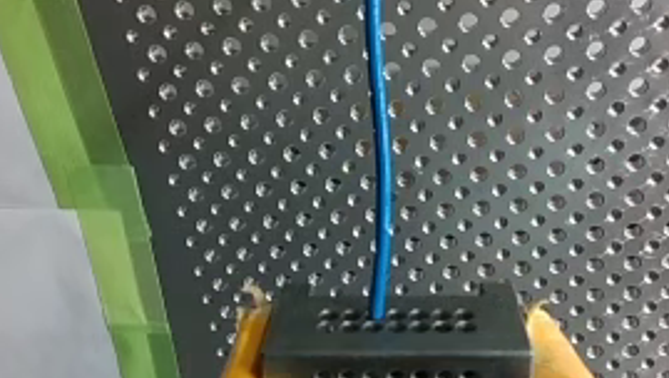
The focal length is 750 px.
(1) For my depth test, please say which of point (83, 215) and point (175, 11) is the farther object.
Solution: Point (83, 215)
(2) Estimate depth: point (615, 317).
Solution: 16.6 inches
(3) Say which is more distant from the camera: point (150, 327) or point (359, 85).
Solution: Point (150, 327)
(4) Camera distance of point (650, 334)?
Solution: 16.8 inches
